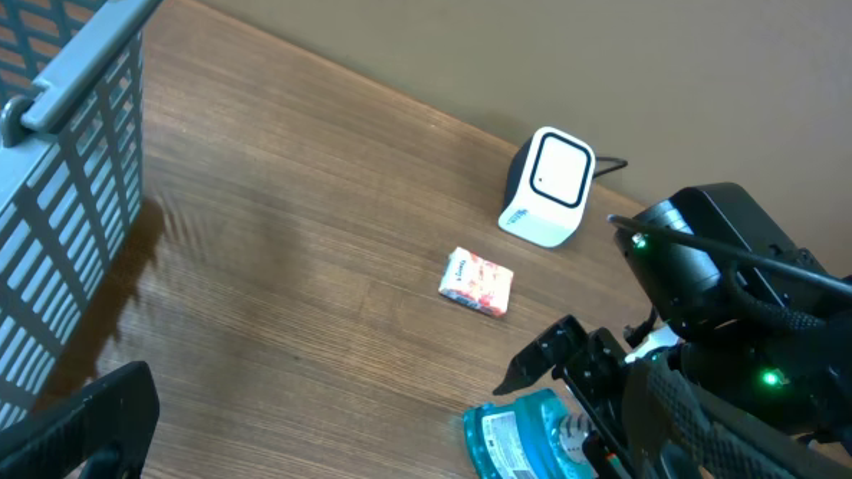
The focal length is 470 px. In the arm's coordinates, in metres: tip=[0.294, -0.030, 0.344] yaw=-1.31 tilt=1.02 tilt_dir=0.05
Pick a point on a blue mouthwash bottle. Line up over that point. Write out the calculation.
Blue mouthwash bottle: pixel (525, 435)
Where the gripper would land: (257, 464)
Error right in the image ≈ 0.193 m
Error up in the image ≈ 0.019 m
Image right, in the arm's axes = (cos(yaw), sin(yaw)) = (cos(-1.31), sin(-1.31)) = (0.258, -0.966)
Image up, in the arm's axes = (-sin(yaw), cos(yaw)) = (0.966, 0.258)
Move = error right × image right + error up × image up = 0.193 × (0.258, -0.966) + 0.019 × (0.966, 0.258) = (0.068, -0.182) m
Goal = tip + move = (0.294, -0.030) + (0.068, -0.182) = (0.362, -0.212) m
Length of the move = √(0.068² + (-0.182)²) = 0.194 m
Lined up before moving (within 0.02 m)? 0.194 ≥ 0.02, so no
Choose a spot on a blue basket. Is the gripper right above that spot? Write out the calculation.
Blue basket: pixel (39, 20)
Where the gripper would land: (257, 464)
Error right in the image ≈ -0.205 m
Error up in the image ≈ 0.270 m
Image right, in the arm's axes = (cos(yaw), sin(yaw)) = (cos(-1.31), sin(-1.31)) = (0.258, -0.966)
Image up, in the arm's axes = (-sin(yaw), cos(yaw)) = (0.966, 0.258)
Move = error right × image right + error up × image up = -0.205 × (0.258, -0.966) + 0.270 × (0.966, 0.258) = (0.208, 0.268) m
Goal = tip + move = (0.294, -0.030) + (0.208, 0.268) = (0.502, 0.238) m
Length of the move = √(0.208² + 0.268²) = 0.339 m
Lined up (within 0.02 m)? 0.339 ≥ 0.02, so no
